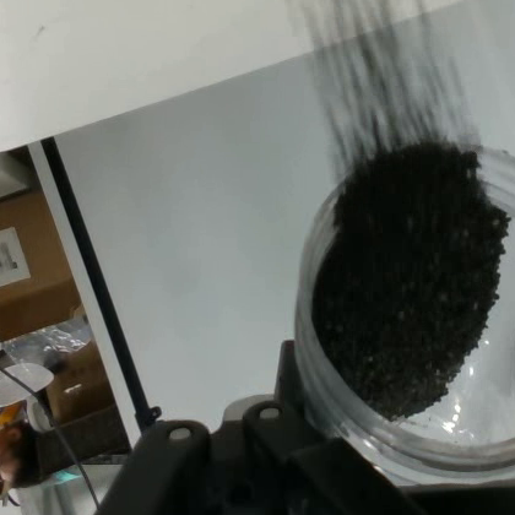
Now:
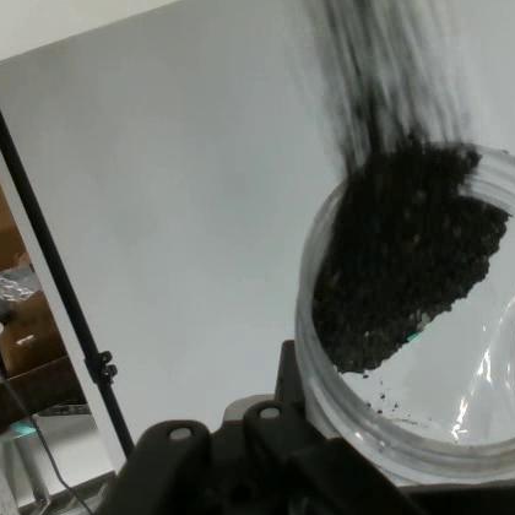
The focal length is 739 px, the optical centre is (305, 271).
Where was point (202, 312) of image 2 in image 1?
[249, 368]
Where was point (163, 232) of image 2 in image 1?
[214, 289]
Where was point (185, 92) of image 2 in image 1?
[239, 156]
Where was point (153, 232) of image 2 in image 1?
[204, 289]
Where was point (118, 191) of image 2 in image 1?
[172, 250]
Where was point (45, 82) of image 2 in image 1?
[108, 146]
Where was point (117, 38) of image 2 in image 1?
[176, 106]
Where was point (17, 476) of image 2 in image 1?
out of view
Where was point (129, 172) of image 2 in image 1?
[183, 231]
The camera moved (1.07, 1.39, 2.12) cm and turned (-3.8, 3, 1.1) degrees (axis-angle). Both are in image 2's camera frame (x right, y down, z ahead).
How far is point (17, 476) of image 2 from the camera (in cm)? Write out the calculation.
Same point in image 1: out of view, so can't triangulate
Depth by eye: about 392.7 cm
